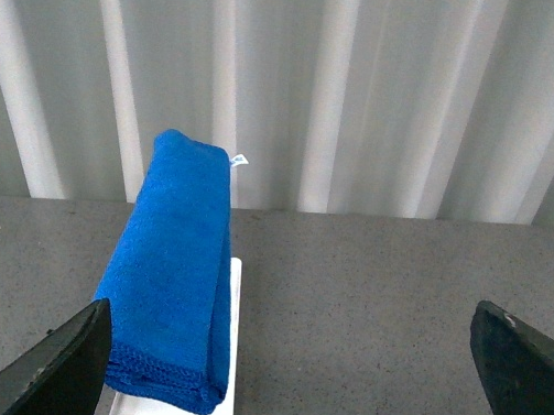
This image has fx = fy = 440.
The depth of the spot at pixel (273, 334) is 0.473 meters.
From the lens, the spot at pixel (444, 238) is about 0.682 meters away.
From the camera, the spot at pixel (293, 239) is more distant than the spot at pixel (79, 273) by 0.113 meters.
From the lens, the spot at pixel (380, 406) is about 0.405 meters away.
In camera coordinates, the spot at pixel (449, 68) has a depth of 0.603 meters.
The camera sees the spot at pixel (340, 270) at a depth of 0.586 meters.
